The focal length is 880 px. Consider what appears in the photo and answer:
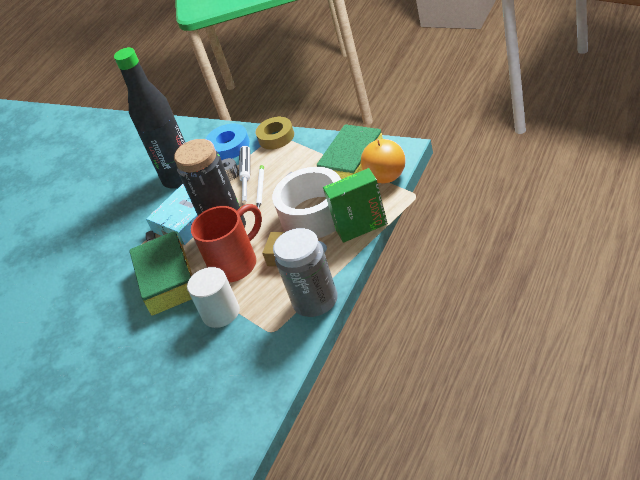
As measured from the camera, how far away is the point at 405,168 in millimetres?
1287

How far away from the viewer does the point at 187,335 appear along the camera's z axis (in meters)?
1.151

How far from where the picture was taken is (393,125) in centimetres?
247.0

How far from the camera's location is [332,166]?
1.289 metres

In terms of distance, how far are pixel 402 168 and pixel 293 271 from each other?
0.278 meters

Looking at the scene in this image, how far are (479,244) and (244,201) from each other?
910 millimetres

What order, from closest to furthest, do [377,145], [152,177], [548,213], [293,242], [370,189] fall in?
[293,242] → [370,189] → [377,145] → [152,177] → [548,213]

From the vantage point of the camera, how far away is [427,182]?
2.267m

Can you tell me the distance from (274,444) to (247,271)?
275 mm

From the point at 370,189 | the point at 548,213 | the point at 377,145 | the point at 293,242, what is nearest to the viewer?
the point at 293,242

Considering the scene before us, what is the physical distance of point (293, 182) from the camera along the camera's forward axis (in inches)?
49.55

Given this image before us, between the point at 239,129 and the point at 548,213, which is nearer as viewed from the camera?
the point at 239,129

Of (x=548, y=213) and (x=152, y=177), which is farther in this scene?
(x=548, y=213)

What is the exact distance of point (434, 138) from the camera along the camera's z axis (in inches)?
93.98

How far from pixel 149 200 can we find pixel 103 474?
485mm

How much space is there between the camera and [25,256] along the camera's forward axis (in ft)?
4.427

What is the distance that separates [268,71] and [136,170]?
1453 millimetres

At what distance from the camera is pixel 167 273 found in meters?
1.189

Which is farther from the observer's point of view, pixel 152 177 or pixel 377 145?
pixel 152 177

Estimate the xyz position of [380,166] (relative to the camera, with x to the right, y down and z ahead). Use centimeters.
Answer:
(8.5, -10.3, 123.3)

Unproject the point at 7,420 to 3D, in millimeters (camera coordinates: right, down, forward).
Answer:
(-397, 229, 1120)

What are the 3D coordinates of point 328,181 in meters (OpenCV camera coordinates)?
(0.012, -0.083, 1.249)

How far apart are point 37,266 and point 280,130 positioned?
43.3 cm
